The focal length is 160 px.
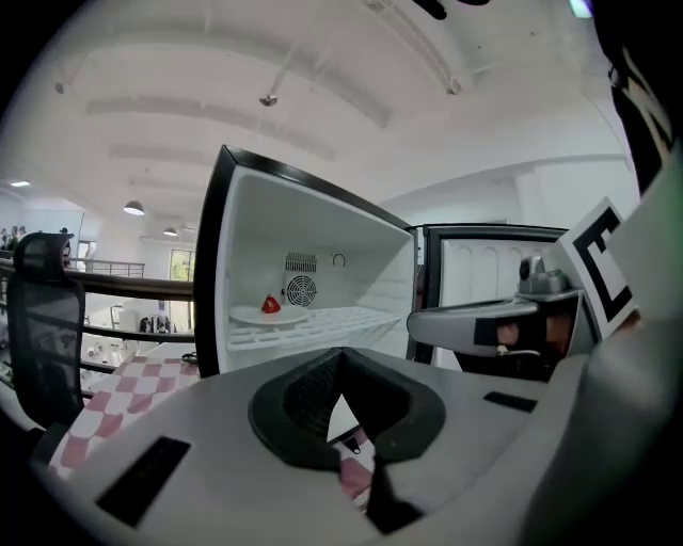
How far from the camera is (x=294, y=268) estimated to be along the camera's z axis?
402 mm

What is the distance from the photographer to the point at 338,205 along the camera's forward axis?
8.89 inches

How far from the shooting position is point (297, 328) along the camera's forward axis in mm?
257

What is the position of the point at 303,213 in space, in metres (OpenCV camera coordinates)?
(-0.060, -0.092, 0.244)

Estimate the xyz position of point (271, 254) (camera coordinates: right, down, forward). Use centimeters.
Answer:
(-16.7, -4.1, 36.5)

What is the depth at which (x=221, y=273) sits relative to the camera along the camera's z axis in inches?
5.32

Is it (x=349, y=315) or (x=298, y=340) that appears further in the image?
(x=349, y=315)

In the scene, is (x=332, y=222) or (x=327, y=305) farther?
(x=327, y=305)

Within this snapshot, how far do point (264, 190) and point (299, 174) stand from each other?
4.9 cm

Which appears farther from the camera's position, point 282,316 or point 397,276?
point 397,276

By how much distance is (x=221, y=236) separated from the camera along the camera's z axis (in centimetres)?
13.4

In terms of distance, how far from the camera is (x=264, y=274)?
35.3 centimetres

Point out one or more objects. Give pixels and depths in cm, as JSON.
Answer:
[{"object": "plate", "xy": [268, 319], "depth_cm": 24.3}]

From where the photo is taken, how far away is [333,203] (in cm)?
21.9

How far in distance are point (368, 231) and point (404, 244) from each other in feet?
0.382

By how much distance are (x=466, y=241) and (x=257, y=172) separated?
399 millimetres

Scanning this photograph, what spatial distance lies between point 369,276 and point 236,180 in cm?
39.5

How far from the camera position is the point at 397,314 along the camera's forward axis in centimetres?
38.8
